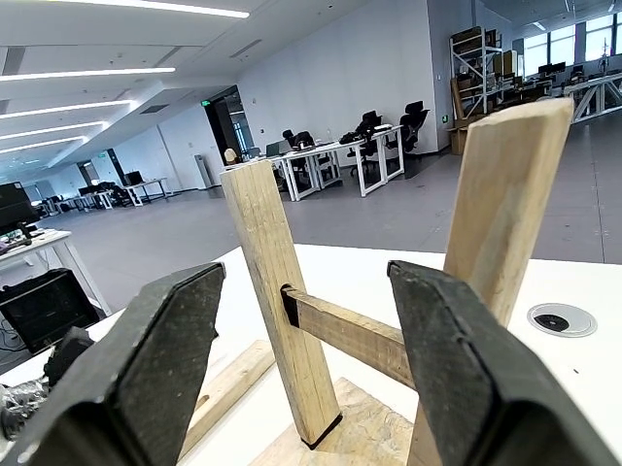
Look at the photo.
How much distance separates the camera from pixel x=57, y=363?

Along the camera's viewing axis, pixel x=57, y=363 is 29 cm out.

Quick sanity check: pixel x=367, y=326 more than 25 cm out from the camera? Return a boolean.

false

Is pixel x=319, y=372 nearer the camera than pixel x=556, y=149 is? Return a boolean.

false

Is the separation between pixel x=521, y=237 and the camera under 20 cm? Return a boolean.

true

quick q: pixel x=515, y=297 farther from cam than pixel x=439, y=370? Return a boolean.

true

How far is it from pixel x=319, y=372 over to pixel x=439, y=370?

As the crow flies, pixel x=319, y=372 to pixel x=439, y=370 is 18 cm.

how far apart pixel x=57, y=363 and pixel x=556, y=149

The segment joining pixel x=57, y=363 and pixel x=556, y=149 has a length of 41 cm.

